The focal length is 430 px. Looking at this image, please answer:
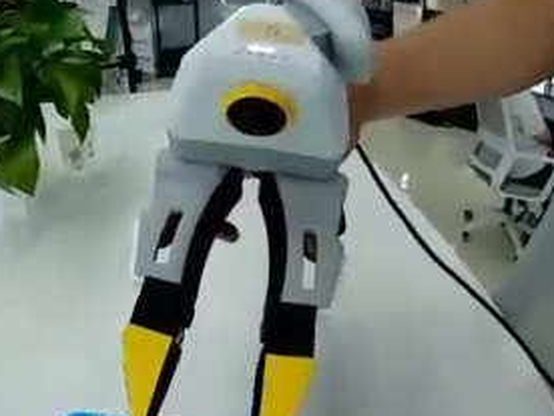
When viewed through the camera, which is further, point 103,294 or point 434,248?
point 434,248

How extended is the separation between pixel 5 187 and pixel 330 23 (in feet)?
1.521

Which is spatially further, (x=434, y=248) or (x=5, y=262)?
(x=434, y=248)

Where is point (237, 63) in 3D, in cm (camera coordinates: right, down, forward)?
(-1.2, -5.1, 14.4)

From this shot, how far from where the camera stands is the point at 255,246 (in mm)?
480

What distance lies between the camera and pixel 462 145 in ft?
14.693

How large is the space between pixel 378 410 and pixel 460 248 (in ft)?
7.211

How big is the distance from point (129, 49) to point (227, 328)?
177.9cm

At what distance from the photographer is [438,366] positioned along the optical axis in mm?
318

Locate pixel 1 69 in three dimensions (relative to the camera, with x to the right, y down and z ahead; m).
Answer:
(-0.281, -0.161, 0.368)

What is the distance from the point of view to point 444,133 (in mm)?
4893

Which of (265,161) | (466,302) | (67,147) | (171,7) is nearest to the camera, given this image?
(265,161)

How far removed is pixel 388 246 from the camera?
501mm

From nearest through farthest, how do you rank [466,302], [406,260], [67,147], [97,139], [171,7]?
1. [466,302]
2. [406,260]
3. [67,147]
4. [97,139]
5. [171,7]

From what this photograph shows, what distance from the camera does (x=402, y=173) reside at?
3.351m

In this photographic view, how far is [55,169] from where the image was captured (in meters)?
0.716

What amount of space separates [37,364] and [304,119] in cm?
27.7

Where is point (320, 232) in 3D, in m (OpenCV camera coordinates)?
(0.019, 0.010, 0.189)

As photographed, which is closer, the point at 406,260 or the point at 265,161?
the point at 265,161

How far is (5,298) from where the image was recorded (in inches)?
13.79

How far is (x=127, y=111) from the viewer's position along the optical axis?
1234 mm

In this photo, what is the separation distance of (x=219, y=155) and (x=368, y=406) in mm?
209

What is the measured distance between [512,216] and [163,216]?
264.7 centimetres
